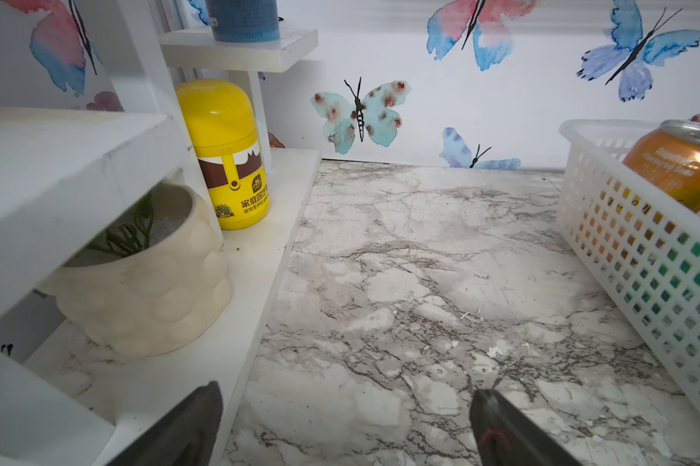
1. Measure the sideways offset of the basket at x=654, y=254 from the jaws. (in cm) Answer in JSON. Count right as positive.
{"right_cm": 22.3}
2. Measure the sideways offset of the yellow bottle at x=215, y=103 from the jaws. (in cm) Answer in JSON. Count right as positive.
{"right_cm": -10.6}
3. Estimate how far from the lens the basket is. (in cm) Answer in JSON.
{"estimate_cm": 19.6}
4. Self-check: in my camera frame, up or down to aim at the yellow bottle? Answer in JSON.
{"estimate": "up"}
